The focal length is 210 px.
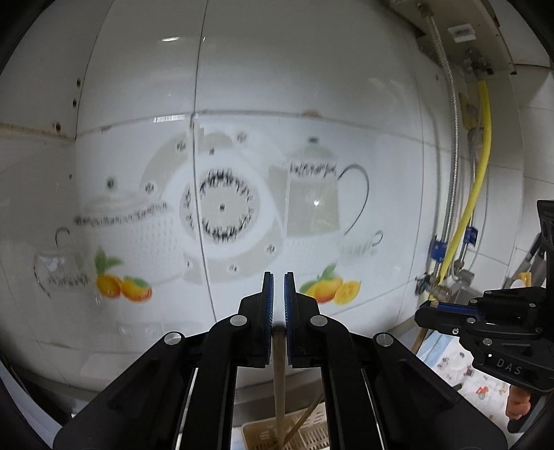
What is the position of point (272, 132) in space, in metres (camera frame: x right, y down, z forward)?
(-0.007, -0.086, 0.189)

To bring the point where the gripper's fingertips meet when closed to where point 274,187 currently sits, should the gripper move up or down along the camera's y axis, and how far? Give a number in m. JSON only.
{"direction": "up", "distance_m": 0.070}

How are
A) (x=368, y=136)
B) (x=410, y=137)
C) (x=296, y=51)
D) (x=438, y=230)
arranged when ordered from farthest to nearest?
(x=438, y=230) → (x=410, y=137) → (x=368, y=136) → (x=296, y=51)

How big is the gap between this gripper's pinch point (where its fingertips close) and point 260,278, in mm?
94

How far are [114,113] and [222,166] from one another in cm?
12.1

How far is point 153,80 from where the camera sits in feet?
0.444

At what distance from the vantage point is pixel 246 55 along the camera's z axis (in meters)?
0.159

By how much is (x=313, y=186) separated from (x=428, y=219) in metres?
0.257

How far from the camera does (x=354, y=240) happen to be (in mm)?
256

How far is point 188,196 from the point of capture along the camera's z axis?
175mm

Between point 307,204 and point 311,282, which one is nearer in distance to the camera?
point 307,204

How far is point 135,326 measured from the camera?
0.587 feet

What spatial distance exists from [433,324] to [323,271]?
14.8 cm

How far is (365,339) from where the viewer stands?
7.0 cm

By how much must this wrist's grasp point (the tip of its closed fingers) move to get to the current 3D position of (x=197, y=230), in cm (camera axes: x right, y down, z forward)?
(-7.5, -2.9, 5.4)

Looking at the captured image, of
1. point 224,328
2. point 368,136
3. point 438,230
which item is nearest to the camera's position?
point 224,328

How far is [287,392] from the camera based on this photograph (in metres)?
0.253

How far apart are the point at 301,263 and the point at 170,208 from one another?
0.148 metres

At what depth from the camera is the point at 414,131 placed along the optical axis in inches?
10.21

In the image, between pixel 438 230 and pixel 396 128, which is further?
pixel 438 230

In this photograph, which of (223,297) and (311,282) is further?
(311,282)

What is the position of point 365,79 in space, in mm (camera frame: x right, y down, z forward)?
(110, -185, 210)

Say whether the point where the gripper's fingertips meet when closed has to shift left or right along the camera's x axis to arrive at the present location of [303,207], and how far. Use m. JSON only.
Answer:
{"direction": "right", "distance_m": 0.025}

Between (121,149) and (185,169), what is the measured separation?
0.067m

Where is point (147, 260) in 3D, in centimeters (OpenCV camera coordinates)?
(-12.5, 3.5, 17.2)

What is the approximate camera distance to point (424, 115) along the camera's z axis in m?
0.263

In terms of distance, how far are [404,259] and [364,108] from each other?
0.807 feet
